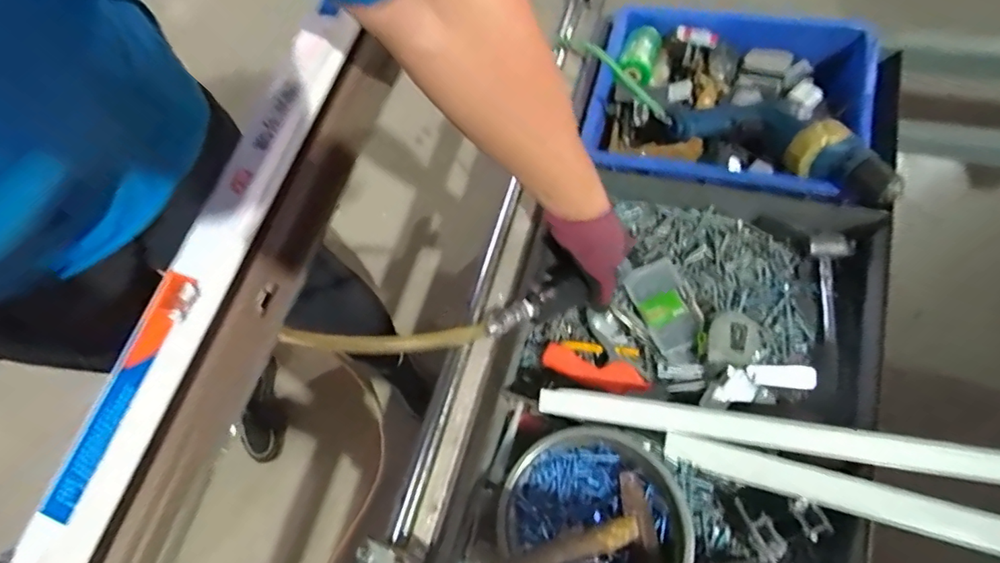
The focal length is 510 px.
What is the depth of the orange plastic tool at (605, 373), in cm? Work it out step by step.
Edges: (541, 356), (650, 386)
True size parallel to the image plane ≈ 14.4 cm
Size in pixels = √((650 - 541)² + (386 - 356)²) = 113 px
Depth = focal length × true size / size in pixels = 510 × 14.4 / 113 = 65.0 cm
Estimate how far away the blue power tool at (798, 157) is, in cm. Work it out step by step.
Edges: (670, 107), (903, 189)
True size parallel to the image plane ≈ 29.9 cm
Size in pixels = √((903 - 670)² + (189 - 107)²) = 247 px
Depth = focal length × true size / size in pixels = 510 × 29.9 / 247 = 61.7 cm
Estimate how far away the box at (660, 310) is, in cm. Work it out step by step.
Edges: (643, 265), (694, 362)
True size parallel to the image plane ≈ 14.6 cm
Size in pixels = √((694 - 643)² + (362 - 265)²) = 110 px
Depth = focal length × true size / size in pixels = 510 × 14.6 / 110 = 67.7 cm
